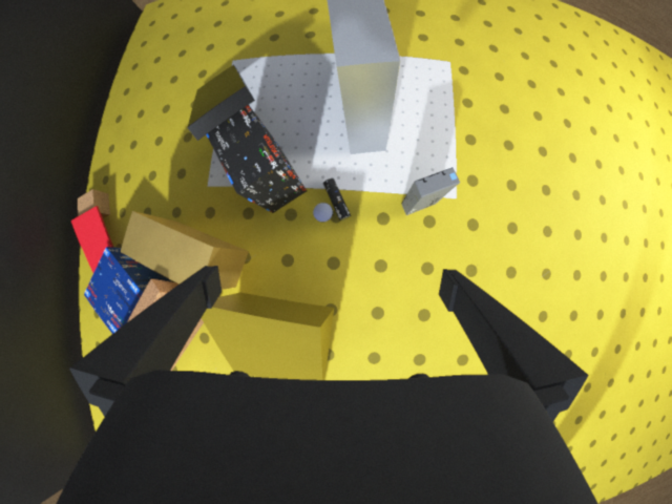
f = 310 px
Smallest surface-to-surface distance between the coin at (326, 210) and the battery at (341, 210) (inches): 0.2in
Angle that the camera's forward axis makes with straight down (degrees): 6 deg
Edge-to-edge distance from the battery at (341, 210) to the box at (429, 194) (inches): 2.4in
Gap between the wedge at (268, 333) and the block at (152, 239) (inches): 0.3in
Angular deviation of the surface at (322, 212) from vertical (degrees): 90 deg
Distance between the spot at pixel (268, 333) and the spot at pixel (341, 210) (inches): 6.3in
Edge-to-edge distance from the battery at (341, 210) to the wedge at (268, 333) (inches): 4.0in
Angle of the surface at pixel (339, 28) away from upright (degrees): 90 deg
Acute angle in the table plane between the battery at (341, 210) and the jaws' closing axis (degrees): 65 deg
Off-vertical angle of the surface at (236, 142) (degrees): 90 deg
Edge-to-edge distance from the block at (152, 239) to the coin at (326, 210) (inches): 3.6in
